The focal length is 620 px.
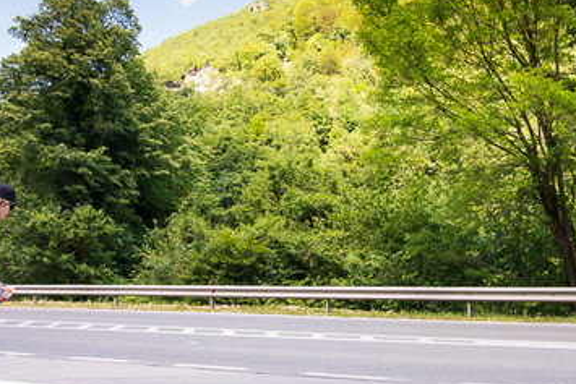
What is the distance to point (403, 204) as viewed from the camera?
19.4 m

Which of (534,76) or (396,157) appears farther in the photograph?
(396,157)

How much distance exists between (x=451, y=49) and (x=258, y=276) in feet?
33.8

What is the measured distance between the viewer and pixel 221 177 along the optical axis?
48.7 m

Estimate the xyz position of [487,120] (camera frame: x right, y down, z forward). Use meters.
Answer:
(4.51, -1.61, 13.41)

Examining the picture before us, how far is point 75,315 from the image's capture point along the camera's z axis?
17.5 metres

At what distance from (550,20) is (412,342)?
8.34 m

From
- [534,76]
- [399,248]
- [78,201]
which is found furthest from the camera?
[78,201]

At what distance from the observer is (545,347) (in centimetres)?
924

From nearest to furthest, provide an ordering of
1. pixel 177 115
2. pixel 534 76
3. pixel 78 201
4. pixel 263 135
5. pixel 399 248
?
pixel 534 76 → pixel 399 248 → pixel 78 201 → pixel 177 115 → pixel 263 135

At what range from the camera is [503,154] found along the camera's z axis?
14804 mm

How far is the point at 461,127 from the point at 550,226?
172 inches

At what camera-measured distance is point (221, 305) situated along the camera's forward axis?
735 inches

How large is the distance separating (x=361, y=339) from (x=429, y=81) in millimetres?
6306

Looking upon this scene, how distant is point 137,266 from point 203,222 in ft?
21.3

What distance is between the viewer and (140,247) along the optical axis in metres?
32.4

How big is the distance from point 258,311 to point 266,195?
13.0 metres

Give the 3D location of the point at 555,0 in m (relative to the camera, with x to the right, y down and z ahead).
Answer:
(6.37, -4.56, 13.72)

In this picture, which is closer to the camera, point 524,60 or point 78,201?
point 524,60

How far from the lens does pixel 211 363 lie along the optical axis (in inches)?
363

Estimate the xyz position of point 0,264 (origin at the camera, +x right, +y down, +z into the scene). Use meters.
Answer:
(-11.86, 2.95, 28.44)

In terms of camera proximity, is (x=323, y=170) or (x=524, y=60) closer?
(x=524, y=60)

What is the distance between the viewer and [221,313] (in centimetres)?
1642
